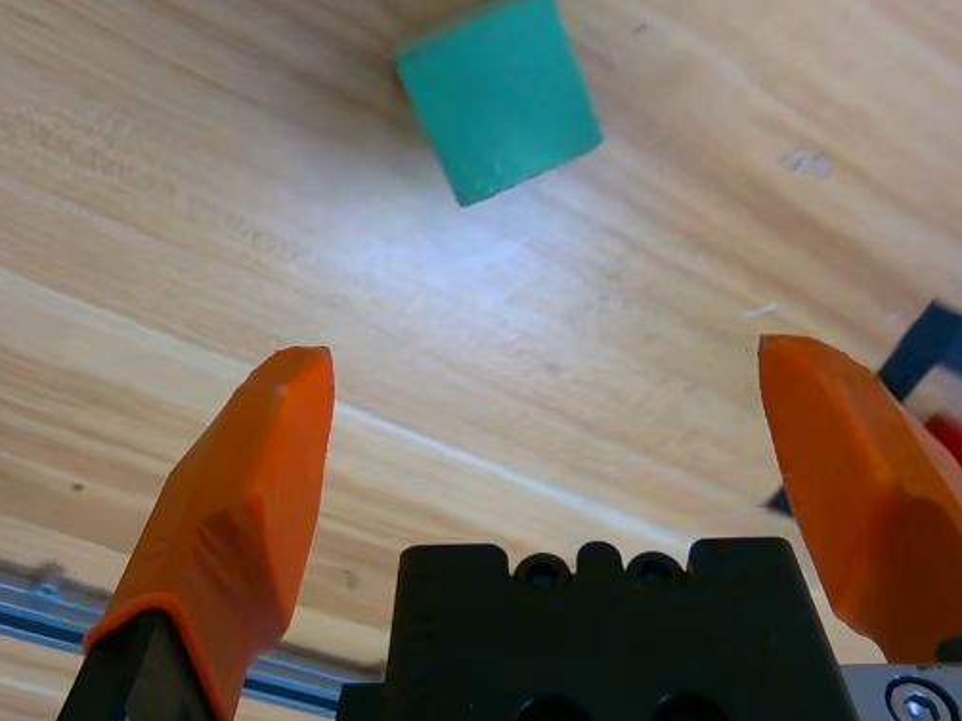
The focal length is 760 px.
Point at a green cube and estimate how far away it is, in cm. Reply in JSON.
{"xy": [492, 81], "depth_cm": 18.0}
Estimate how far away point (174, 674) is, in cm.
8.7
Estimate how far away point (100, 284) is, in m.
0.230
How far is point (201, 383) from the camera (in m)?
0.249
